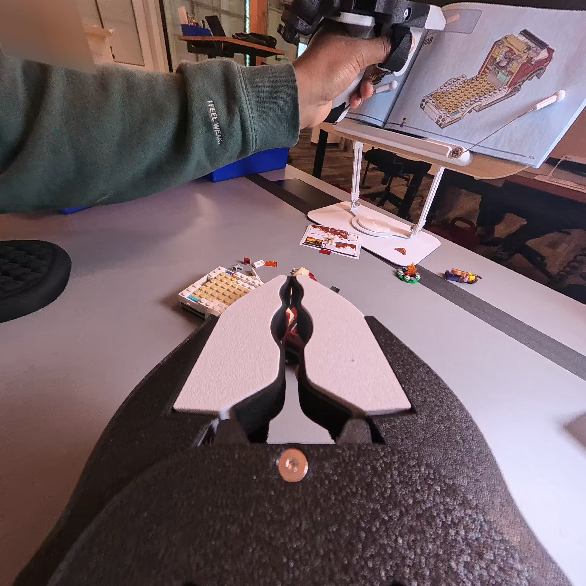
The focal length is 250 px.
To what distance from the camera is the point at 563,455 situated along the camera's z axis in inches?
7.70

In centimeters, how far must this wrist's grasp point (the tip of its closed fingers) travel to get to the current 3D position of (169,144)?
21.6

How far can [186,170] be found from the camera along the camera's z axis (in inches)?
10.59

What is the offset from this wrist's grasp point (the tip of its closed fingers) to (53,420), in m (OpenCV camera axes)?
(-0.164, 0.096, 0.024)

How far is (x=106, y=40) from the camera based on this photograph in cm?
100.7

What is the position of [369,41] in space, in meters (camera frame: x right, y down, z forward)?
(0.077, -0.254, 0.249)

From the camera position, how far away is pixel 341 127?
383mm

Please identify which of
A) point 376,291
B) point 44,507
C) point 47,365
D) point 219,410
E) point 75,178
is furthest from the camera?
point 376,291

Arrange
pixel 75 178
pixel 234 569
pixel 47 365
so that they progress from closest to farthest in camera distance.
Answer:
pixel 234 569 < pixel 47 365 < pixel 75 178

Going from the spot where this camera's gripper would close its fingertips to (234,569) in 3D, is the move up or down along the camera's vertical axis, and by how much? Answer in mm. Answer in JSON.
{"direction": "down", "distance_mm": 51}

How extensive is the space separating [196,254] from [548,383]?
428 mm

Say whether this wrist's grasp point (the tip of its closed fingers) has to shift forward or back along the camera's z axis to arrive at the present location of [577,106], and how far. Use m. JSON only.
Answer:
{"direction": "forward", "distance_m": 0.096}

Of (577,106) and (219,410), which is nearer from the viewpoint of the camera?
(219,410)

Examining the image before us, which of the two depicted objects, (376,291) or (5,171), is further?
(376,291)

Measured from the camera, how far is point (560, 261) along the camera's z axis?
2.16 metres

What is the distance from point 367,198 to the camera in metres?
2.57

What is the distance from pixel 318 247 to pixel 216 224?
175 millimetres

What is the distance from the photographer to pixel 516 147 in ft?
0.88

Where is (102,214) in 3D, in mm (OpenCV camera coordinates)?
(-302, -125, 390)

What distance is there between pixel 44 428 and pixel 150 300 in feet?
0.43

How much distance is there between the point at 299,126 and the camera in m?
0.28

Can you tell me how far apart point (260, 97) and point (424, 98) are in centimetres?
21.1

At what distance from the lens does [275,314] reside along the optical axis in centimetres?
9.7

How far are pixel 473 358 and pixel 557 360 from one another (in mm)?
105

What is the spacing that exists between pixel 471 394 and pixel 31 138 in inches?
17.31

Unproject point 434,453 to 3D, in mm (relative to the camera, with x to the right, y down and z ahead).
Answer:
(32, 36, 55)

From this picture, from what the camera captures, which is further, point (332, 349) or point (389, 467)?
point (332, 349)
